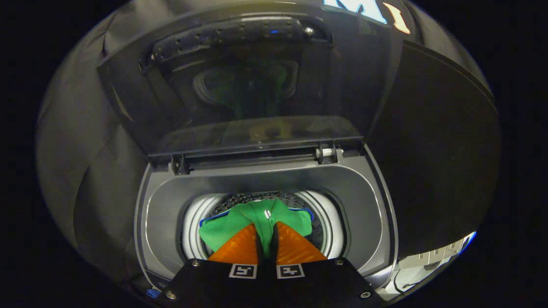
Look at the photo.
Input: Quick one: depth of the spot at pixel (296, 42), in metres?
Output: 0.118m
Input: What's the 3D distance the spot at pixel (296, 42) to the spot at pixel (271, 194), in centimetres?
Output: 25.0cm
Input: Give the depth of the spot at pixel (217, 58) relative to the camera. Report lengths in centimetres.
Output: 12.6cm
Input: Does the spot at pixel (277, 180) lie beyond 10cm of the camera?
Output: Yes
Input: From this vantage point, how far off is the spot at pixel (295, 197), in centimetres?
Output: 26.2cm
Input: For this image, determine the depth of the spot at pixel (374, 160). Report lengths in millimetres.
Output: 194mm
